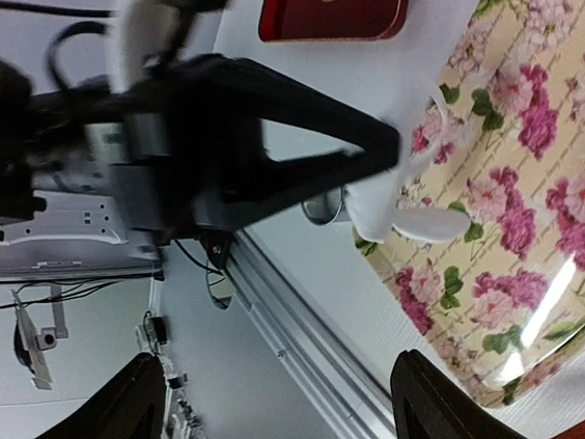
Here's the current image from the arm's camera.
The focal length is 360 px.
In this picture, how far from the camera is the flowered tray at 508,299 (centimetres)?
22
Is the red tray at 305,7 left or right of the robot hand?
right
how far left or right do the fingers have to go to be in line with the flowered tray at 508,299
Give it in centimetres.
right: 16
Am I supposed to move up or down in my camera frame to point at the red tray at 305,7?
up
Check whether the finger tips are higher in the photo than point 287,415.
yes
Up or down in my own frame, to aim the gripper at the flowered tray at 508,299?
down
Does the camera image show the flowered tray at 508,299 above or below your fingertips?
above
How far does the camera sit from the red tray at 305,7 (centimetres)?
41
